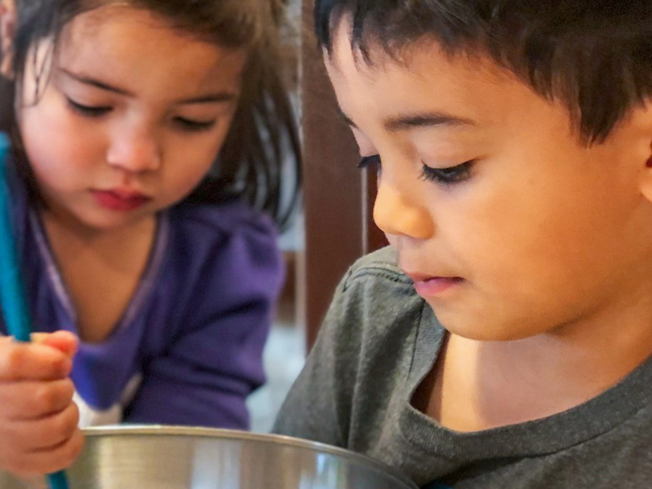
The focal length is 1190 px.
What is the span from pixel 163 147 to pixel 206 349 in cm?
23

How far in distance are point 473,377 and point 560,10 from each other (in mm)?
238

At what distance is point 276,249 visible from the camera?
112 centimetres

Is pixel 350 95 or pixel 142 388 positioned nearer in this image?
pixel 350 95

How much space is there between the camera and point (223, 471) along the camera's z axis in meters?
0.68

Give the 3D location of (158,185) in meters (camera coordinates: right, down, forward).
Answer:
(-0.13, -0.05, 0.92)

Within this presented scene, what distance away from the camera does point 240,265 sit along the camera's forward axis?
1.08 meters

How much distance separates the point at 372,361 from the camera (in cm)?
73

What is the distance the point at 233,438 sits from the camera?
678mm

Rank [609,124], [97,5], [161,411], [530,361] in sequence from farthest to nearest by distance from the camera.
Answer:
[161,411] → [97,5] → [530,361] → [609,124]

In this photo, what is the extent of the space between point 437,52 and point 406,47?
0.05 ft

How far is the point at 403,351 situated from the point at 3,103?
0.42 metres

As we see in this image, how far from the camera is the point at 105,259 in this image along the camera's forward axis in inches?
40.5

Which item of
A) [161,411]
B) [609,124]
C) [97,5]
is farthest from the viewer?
[161,411]

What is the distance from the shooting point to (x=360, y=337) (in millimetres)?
741

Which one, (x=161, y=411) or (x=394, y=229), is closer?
(x=394, y=229)

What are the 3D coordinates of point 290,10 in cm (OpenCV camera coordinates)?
(-3, -18, 93)

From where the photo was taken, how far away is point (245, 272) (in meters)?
1.08

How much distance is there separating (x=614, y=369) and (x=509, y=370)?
6 centimetres

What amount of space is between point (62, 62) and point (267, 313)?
34 centimetres

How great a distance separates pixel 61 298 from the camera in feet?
3.23

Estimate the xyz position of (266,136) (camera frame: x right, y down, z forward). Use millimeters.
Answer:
(-50, -91, 1010)

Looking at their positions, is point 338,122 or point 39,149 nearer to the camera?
point 338,122
